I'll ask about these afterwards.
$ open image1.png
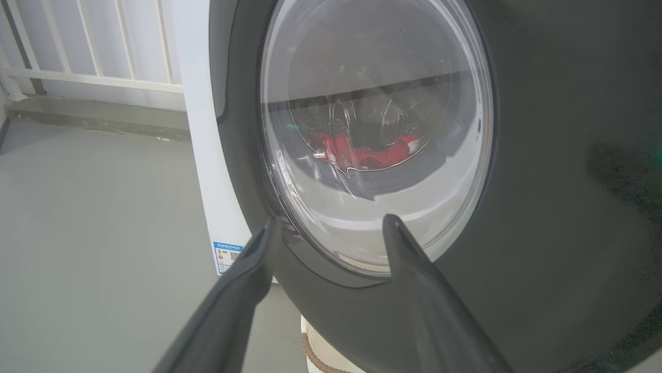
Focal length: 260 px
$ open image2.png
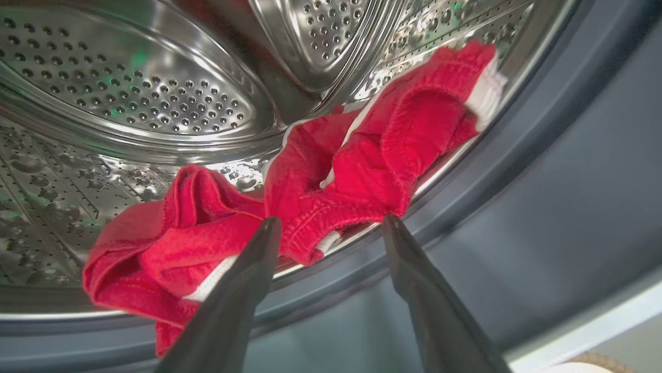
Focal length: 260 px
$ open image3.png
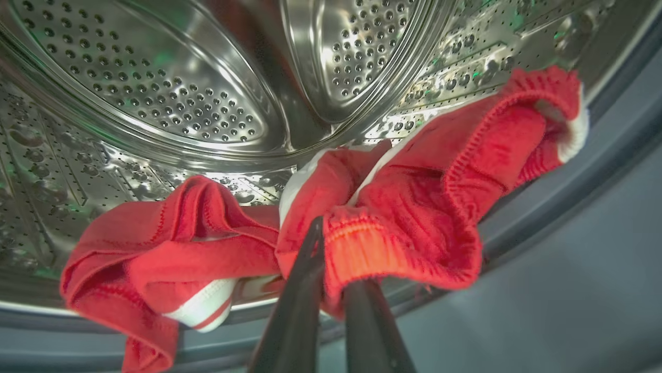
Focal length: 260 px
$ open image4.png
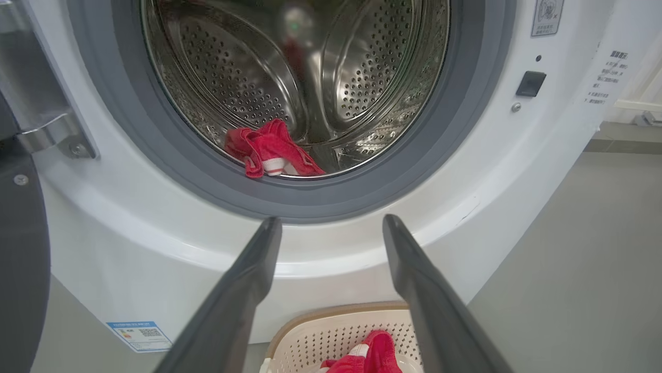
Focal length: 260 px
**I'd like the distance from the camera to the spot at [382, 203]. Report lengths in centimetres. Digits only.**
30.8

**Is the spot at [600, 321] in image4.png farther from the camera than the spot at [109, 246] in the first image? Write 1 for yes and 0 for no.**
0

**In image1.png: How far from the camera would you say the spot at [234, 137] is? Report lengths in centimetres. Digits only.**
40.3

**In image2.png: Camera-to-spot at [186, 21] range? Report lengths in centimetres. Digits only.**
29.5

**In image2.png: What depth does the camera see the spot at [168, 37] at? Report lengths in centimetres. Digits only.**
30.0

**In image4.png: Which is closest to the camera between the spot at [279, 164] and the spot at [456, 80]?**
spot at [456, 80]

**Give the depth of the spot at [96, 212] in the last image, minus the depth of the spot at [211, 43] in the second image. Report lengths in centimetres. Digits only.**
-7.2

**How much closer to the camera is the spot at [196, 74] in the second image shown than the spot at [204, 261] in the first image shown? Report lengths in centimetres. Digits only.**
35.2

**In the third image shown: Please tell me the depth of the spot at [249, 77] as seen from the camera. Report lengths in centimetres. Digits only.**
33.4

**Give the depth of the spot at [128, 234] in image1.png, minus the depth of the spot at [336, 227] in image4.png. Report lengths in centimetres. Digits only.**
39.4

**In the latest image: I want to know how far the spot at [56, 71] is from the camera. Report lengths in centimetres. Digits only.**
18.3

